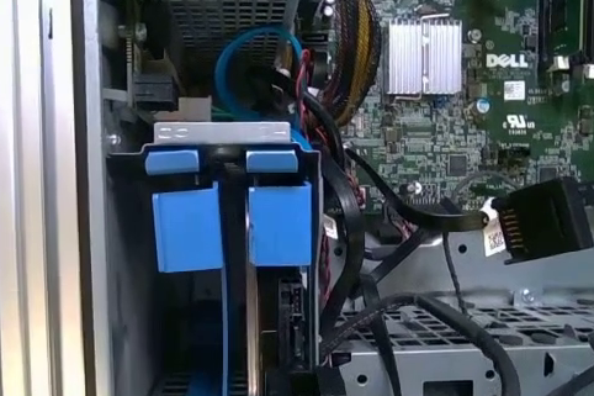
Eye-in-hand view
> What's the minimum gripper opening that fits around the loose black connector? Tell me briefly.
Approximately 1.5 centimeters.
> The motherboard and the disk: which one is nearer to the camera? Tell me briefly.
The disk.
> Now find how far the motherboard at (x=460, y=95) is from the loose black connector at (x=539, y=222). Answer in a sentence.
That's roughly 22.9 centimeters.
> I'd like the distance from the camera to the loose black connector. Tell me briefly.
Somewhere near 9.2 centimeters.
